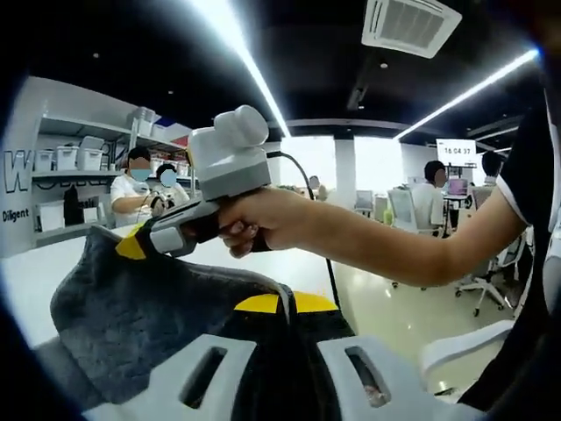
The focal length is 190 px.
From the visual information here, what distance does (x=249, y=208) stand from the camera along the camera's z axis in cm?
15.9

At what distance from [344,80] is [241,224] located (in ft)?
13.152

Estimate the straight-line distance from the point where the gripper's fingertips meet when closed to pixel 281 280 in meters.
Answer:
0.255

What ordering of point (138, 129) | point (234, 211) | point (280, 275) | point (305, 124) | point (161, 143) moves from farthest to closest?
point (305, 124)
point (161, 143)
point (138, 129)
point (280, 275)
point (234, 211)

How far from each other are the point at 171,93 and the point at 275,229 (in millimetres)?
3664

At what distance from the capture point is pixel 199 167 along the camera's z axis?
0.144m

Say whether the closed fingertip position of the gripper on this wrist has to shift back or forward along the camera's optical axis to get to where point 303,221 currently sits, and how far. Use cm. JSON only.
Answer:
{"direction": "forward", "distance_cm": 3.8}

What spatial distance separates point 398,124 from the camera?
439.6 centimetres

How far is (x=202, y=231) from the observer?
155 millimetres

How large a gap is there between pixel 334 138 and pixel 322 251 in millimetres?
5970

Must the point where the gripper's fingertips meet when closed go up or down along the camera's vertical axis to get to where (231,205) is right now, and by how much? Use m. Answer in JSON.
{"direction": "up", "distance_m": 0.054}

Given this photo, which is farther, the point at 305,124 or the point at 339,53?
the point at 305,124

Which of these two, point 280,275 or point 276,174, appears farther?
point 276,174

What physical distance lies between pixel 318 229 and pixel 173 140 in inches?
182.36

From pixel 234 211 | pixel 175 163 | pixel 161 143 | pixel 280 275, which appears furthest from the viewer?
pixel 175 163

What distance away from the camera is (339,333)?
0.060 metres

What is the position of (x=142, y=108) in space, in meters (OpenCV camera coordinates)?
(-2.132, -1.524, 1.890)

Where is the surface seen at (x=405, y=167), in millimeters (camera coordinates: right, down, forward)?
(4017, -1404, 5125)

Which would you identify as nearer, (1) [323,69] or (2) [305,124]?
(1) [323,69]

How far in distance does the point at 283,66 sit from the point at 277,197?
3.472m

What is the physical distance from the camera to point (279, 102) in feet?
13.010

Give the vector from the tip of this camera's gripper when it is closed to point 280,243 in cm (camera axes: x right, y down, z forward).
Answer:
(-0.1, -1.9, 5.1)

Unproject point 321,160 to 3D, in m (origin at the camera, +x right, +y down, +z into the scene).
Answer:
(1.153, -1.529, 5.563)

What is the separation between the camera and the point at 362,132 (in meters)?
5.166

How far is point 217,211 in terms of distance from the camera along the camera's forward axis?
0.155m

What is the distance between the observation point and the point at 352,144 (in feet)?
17.677

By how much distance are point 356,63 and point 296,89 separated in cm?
144.4
